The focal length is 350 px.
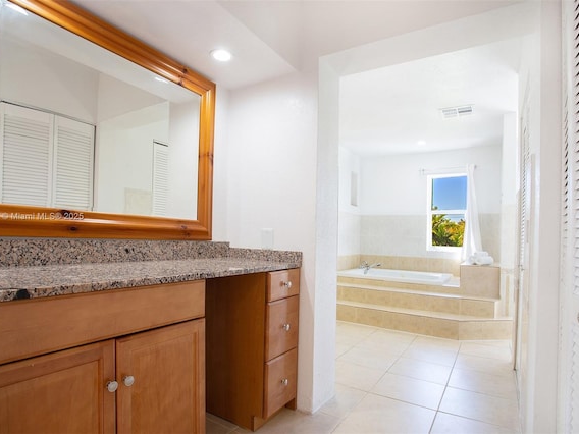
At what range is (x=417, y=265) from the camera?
540 cm

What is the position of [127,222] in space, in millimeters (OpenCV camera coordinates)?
(-801, 28, 1704)

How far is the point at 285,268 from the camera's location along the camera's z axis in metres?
1.93

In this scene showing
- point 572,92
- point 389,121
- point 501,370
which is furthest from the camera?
point 389,121

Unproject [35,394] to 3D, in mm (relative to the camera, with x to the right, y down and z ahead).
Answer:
(-707, 494, 947)

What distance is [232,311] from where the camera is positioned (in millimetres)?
1904

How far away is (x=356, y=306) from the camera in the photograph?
415cm

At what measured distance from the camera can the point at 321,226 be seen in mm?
2071

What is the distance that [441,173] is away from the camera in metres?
5.40

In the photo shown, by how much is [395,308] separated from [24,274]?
147 inches

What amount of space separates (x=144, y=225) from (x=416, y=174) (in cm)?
474

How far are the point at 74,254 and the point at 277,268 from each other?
95 centimetres

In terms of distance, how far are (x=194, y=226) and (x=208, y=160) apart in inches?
16.7

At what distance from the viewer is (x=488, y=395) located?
232 cm

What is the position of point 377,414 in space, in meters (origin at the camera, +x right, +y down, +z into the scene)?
(0.51, 1.14, 2.04)

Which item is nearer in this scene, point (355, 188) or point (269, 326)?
point (269, 326)

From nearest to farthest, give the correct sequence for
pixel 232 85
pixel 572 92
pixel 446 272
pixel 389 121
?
pixel 572 92
pixel 232 85
pixel 389 121
pixel 446 272

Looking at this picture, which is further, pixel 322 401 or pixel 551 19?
pixel 322 401

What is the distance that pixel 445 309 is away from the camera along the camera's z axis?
3901mm

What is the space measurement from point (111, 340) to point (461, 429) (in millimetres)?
1858

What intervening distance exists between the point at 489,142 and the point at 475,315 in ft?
8.15

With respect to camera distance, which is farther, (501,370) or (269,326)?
(501,370)

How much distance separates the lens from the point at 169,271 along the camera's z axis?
140 cm
